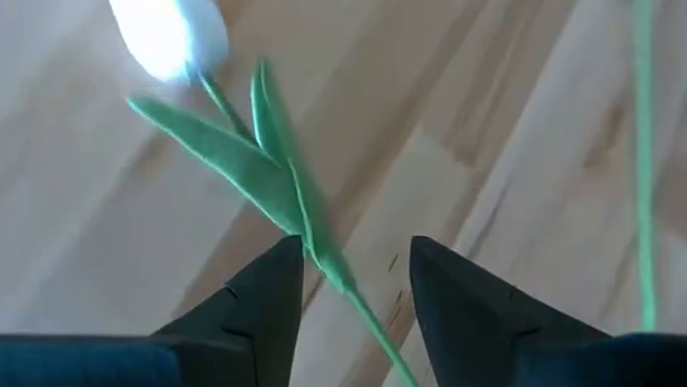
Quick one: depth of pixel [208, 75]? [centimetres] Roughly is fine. The camera is 15 centimetres from pixel [208, 75].
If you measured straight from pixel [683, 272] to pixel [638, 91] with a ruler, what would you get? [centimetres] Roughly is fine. Close to 10 centimetres.
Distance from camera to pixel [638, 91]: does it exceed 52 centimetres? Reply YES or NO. NO.
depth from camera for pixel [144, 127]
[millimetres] The camera is 148 millimetres from pixel [144, 127].
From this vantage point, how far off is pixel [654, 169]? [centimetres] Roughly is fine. The depth is 23 centimetres.
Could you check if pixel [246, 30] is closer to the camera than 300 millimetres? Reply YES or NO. YES.
